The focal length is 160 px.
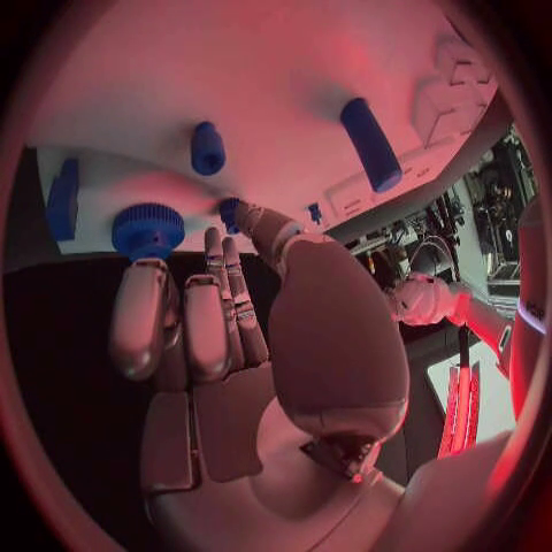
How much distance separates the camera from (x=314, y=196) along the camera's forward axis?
0.161 meters

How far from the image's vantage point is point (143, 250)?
0.296ft

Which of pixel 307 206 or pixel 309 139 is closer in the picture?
pixel 309 139

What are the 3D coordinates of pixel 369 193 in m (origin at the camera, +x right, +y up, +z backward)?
(0.137, 0.092, -0.181)

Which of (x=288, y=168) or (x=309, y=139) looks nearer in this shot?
(x=309, y=139)

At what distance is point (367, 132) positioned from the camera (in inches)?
2.01

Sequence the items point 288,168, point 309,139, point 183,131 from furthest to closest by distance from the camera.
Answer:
point 288,168
point 309,139
point 183,131

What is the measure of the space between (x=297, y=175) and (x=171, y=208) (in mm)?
97

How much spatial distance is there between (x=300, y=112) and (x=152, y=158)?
0.229 ft

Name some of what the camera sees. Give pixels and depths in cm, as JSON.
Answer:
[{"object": "blue knurled disc", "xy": [148, 227], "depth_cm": 8.7}, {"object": "small blue peg", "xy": [207, 148], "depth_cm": 4.7}, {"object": "blue cylinder", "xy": [372, 144], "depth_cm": 5.1}]

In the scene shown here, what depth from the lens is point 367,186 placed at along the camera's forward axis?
0.157 m

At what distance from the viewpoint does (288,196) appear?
5.63 inches

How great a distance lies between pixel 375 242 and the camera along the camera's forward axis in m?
1.274

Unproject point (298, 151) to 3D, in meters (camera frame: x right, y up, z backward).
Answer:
(0.017, 0.062, -0.084)

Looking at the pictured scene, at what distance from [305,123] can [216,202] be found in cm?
7.9

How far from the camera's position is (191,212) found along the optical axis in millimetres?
109

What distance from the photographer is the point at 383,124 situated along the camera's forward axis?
0.075 meters

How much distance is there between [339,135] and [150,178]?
110 mm
